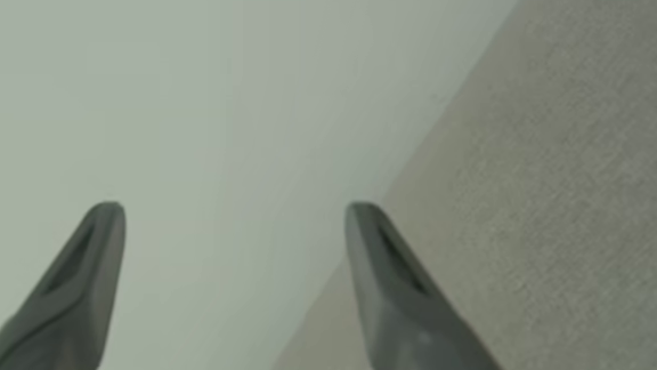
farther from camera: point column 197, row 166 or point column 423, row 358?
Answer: point column 197, row 166
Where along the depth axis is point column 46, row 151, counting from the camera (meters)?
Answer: about 0.645 meters
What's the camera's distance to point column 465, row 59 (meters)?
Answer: about 0.612 meters
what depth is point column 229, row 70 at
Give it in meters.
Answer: about 0.601 meters
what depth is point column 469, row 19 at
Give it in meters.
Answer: about 0.590 meters
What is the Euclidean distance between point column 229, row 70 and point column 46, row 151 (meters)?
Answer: about 0.260 meters
